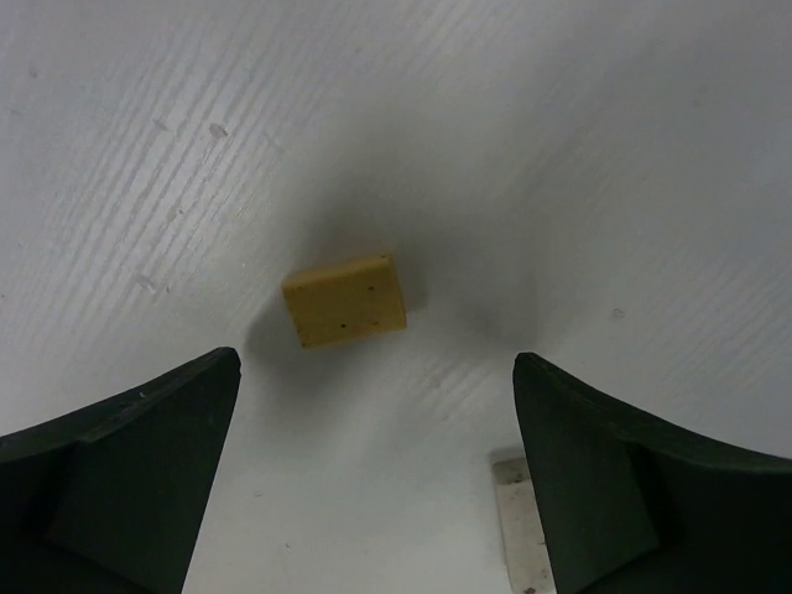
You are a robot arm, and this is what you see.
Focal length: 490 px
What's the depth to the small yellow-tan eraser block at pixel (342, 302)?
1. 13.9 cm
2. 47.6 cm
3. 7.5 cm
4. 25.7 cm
1. 13.9 cm
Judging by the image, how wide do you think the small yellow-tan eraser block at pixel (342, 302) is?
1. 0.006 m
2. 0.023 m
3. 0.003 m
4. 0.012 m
2. 0.023 m
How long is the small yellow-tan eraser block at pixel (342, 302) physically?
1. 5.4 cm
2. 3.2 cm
2. 3.2 cm
